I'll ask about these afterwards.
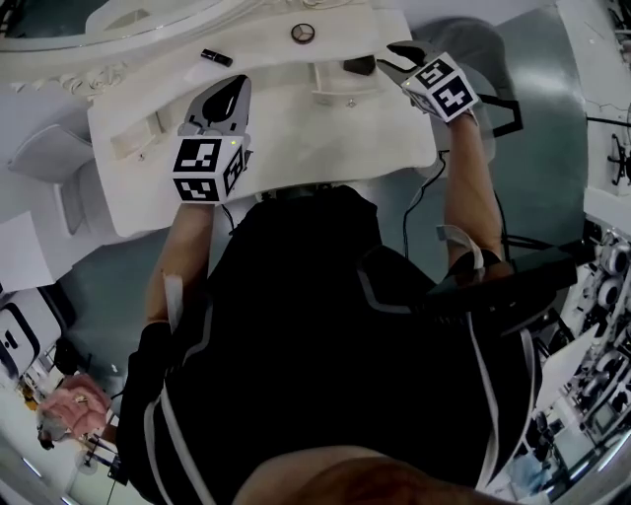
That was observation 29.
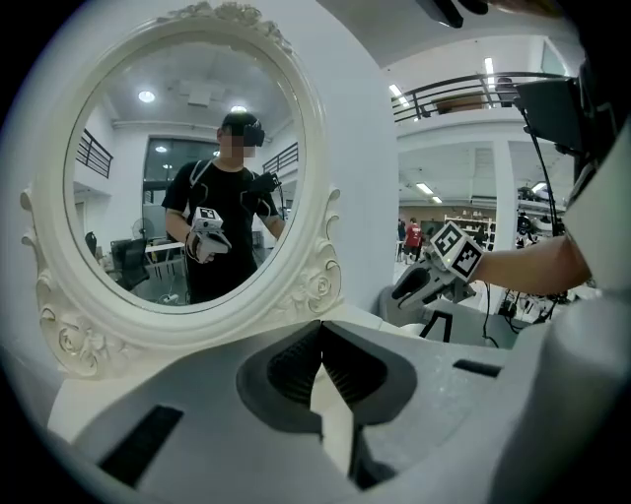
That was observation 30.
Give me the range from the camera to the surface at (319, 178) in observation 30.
30.6 cm or so.
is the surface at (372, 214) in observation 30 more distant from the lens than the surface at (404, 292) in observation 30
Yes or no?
Yes
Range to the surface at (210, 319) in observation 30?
Looks like 19.6 cm.
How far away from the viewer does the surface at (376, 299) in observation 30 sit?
Looks like 67.0 cm.
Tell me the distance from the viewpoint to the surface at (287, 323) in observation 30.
The camera is 31.4 cm from the surface at (287, 323) in observation 30.
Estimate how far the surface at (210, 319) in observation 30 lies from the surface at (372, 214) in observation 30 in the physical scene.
About 55.0 cm, straight-line.
